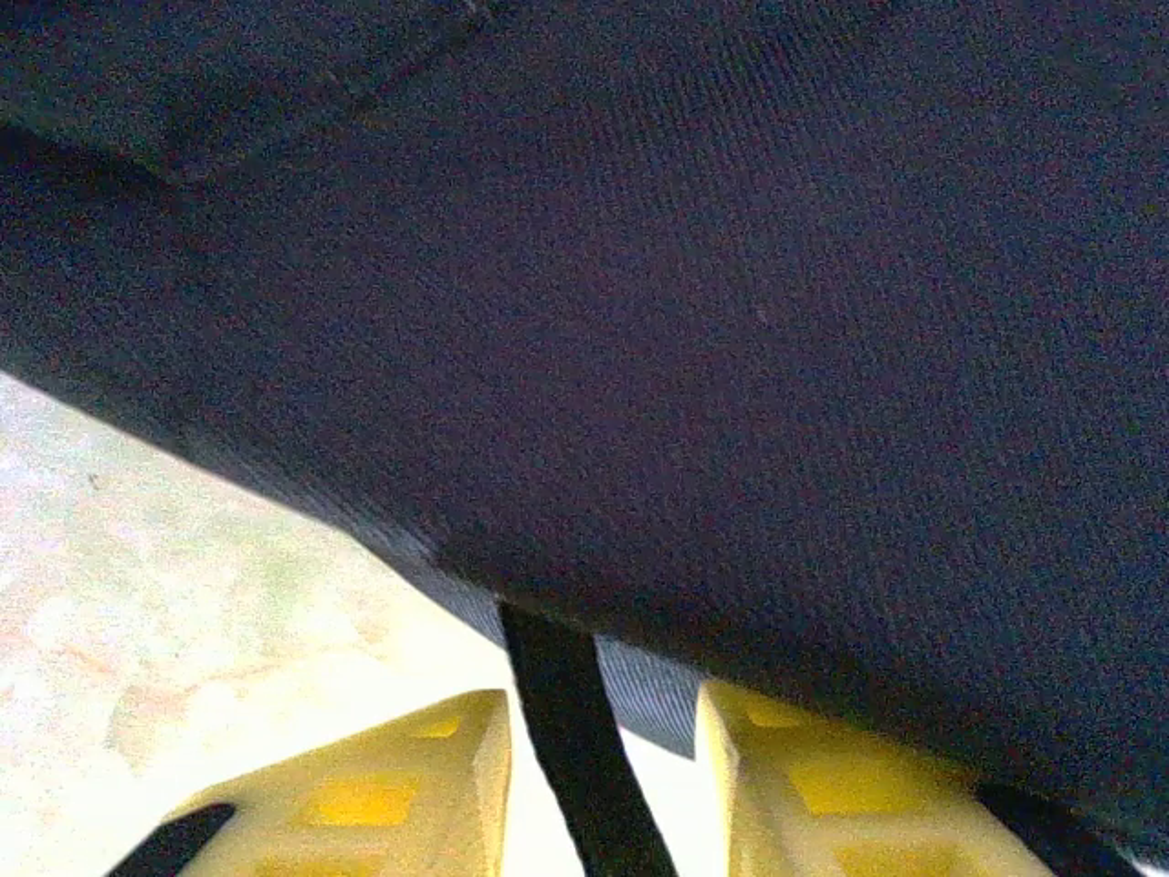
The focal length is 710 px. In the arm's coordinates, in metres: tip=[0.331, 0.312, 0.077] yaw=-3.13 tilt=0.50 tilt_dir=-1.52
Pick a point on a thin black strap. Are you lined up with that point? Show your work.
Thin black strap: pixel (618, 841)
Going straight down, the gripper lands at: (603, 718)
Gap right in the picture ≈ 0.002 m
Gap up in the picture ≈ -0.010 m
Picture right, in the arm's axes = (cos(yaw), sin(yaw)) = (cos(-3.13), sin(-3.13)) = (-1.000, -0.012)
Picture up, in the arm's axes = (-sin(yaw), cos(yaw)) = (0.012, -1.000)
Move = gap right · picture right + gap up · picture up = 0.002 · (-1.000, -0.012) + (-0.010) · (0.012, -1.000) = (-0.002, 0.010) m
Target = tip + move = (0.331, 0.312) + (-0.002, 0.010) = (0.329, 0.322) m
Length of the move = √((-0.002)² + 0.010²) = 0.010 m
Lined up (within 0.02 m)? 0.010 < 0.02, so yes
